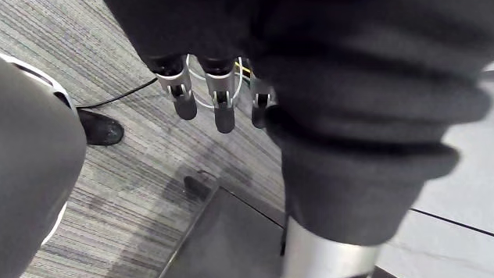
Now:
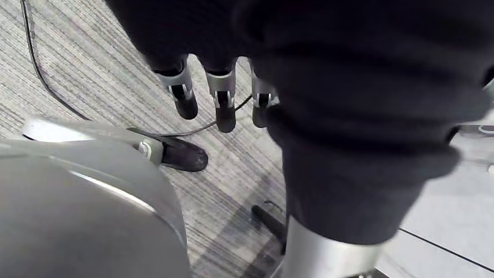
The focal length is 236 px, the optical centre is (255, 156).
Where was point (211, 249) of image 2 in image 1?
[144, 225]
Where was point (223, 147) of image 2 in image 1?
[140, 117]
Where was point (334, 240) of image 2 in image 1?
on the gripper
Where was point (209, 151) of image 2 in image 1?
[124, 122]
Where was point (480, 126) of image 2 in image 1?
hidden
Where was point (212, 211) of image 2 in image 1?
[139, 186]
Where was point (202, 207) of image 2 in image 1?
[126, 183]
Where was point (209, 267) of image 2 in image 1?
[145, 244]
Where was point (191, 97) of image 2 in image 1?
on the gripper
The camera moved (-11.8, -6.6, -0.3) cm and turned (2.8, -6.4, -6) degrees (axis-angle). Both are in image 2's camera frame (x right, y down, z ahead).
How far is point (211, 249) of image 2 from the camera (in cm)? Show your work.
Same point in image 1: (144, 225)
Lens distortion: small
Corrected for the turn = (144, 225) rotated by (-2.8, 6.4, 6) degrees = (167, 224)
Shift in x = 167 − 211 = -44 px
Pixels from centre = 167 − 255 = -88 px
Depth = (focal length × move right − pixels from centre × move ahead) ÷ shift = (236 × (-11.8) − (-88) × (-0.3)) ÷ (-44) = (-2784.8 − 26.4) ÷ (-44) = -2811.2 ÷ (-44) = 63.9 cm
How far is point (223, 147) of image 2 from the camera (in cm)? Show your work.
Same point in image 1: (140, 117)
Lens distortion: small
Corrected for the turn = (140, 117) rotated by (-2.8, 6.4, 6) degrees = (176, 120)
Shift in x = 176 − 223 = -47 px
Pixels from centre = 176 − 255 = -79 px
Depth = (focal length × move right − pixels from centre × move ahead) ÷ shift = (236 × (-11.8) − (-79) × (-0.3)) ÷ (-47) = (-2784.8 − 23.7) ÷ (-47) = -2808.5 ÷ (-47) = 59.8 cm
